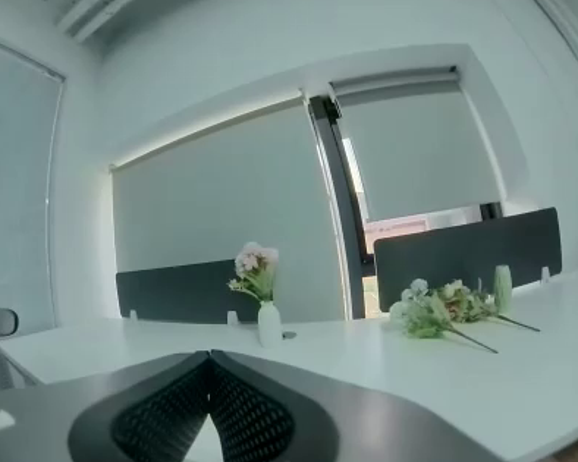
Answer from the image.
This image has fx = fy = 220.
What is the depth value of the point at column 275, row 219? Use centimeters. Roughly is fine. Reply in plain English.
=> It's 95 cm away.
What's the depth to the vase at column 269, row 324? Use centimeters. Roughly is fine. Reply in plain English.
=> Estimated at 56 cm.
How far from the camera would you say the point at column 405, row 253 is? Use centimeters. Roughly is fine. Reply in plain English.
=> About 69 cm.
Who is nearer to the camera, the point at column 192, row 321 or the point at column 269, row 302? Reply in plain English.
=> I'd say the point at column 269, row 302.
